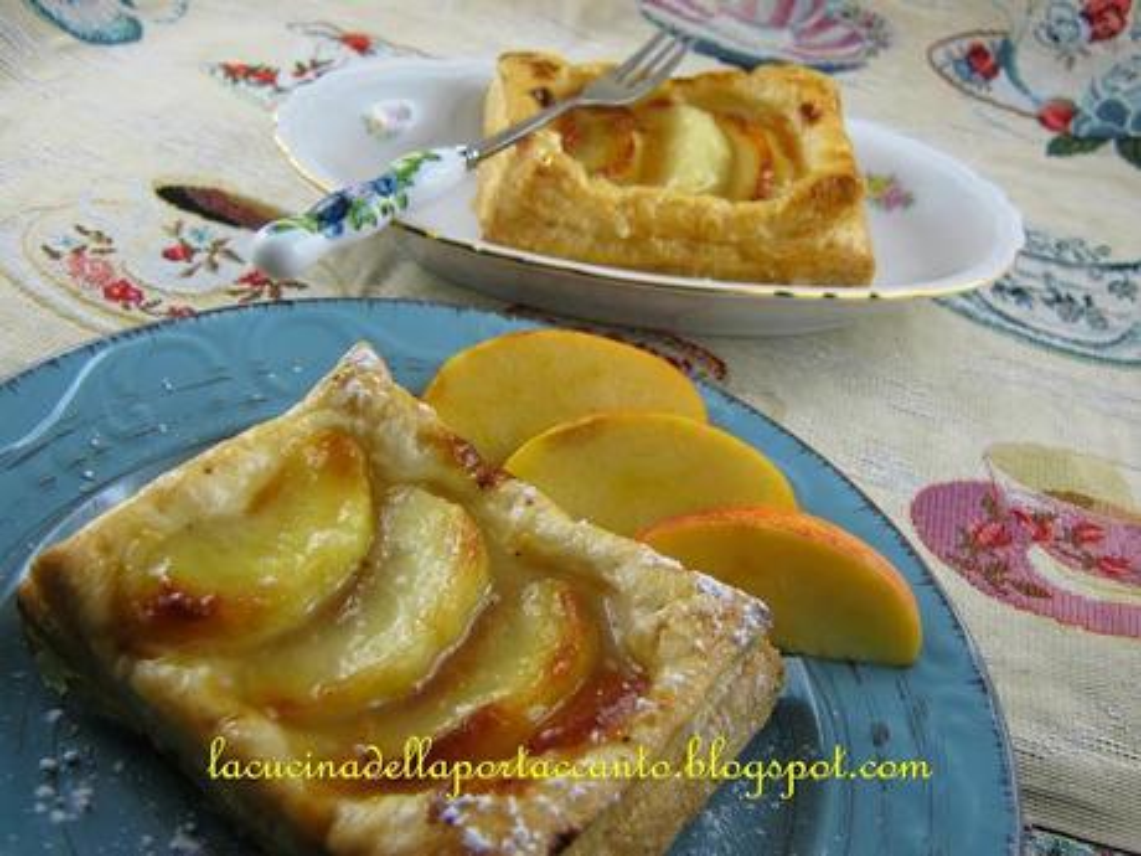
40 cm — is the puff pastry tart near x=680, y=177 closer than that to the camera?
No
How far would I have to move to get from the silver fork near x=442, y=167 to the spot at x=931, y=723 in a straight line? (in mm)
207 mm
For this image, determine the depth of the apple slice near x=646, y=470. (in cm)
48.5 cm
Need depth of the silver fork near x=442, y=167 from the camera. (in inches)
22.2 in
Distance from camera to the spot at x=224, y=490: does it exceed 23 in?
No
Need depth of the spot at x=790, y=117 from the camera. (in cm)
65.2 cm
